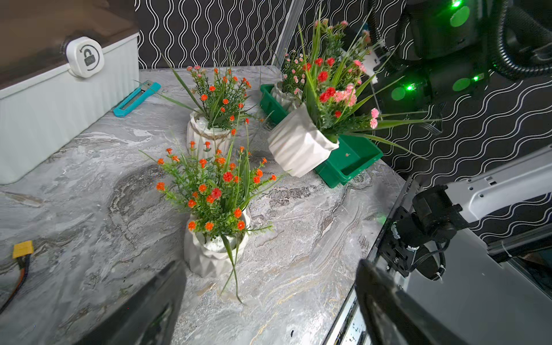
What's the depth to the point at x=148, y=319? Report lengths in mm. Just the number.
63

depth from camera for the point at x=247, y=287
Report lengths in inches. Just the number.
11.8

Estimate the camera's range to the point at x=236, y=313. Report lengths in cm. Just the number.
27.3

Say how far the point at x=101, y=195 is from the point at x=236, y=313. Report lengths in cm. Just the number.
26.6

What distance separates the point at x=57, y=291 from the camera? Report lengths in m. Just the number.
0.224

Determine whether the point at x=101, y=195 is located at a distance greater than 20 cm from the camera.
Yes.

